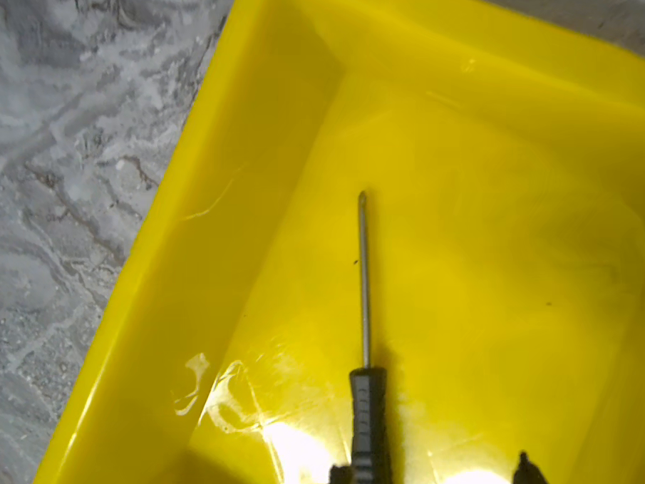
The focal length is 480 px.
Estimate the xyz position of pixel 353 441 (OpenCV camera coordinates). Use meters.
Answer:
(0.015, 0.078, 0.207)

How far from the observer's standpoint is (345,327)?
0.23m

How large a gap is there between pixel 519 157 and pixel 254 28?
0.384 ft

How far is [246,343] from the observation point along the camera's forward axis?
0.24 m

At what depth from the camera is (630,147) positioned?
149 mm

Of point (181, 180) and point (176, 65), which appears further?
point (176, 65)

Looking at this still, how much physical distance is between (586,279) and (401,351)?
0.288ft

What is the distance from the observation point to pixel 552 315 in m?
0.19

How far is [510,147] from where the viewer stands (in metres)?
0.20

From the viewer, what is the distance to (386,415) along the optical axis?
0.21 m

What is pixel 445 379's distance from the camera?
0.683 ft

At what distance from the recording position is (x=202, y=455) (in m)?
0.25

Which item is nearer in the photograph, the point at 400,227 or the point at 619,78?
the point at 619,78

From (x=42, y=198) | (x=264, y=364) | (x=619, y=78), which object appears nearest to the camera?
(x=619, y=78)

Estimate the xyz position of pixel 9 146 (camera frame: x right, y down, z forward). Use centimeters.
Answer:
(-16.9, -5.1, 32.3)

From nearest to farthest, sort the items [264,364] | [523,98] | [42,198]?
[523,98], [264,364], [42,198]

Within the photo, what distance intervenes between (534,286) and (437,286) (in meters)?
0.04

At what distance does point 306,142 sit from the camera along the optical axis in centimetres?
23.0

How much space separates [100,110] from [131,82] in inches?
0.90

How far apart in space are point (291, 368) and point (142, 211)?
0.378ft

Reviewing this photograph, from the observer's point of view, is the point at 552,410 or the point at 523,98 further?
the point at 552,410

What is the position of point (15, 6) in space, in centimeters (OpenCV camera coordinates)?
(-17.2, -12.9, 33.2)

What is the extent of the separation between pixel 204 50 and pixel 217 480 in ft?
0.66
